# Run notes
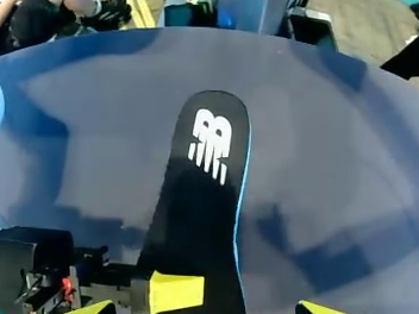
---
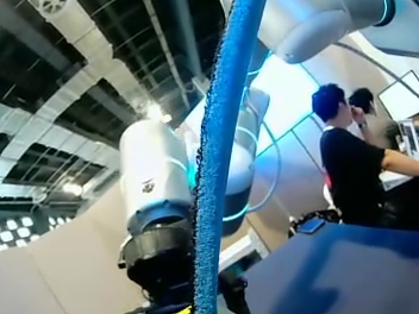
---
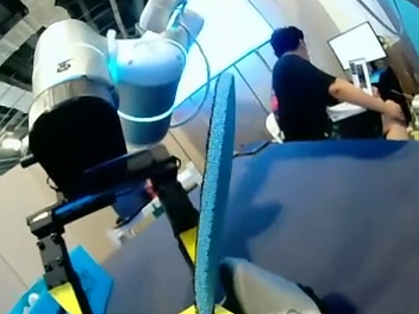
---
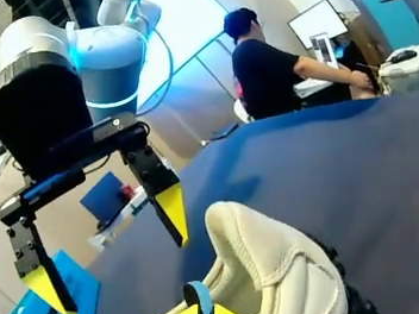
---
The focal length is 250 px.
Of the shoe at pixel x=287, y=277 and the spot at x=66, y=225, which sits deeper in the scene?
spot at x=66, y=225
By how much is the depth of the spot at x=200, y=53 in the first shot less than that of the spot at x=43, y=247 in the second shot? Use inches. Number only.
63
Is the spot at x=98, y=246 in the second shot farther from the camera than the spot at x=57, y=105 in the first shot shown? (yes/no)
Yes
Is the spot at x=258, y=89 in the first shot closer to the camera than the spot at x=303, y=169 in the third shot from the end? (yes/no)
Yes
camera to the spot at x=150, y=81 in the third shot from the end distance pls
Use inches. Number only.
252
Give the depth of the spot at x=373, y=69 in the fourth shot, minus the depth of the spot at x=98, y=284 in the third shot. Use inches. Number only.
60
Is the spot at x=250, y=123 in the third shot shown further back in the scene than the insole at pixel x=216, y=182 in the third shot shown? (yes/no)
Yes
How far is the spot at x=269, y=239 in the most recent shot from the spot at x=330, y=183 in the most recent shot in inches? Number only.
8
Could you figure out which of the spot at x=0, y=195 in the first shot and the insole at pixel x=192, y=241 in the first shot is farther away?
spot at x=0, y=195 in the first shot
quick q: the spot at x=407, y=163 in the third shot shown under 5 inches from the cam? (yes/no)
No
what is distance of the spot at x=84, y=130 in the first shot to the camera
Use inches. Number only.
17
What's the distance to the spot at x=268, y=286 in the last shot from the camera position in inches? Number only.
3
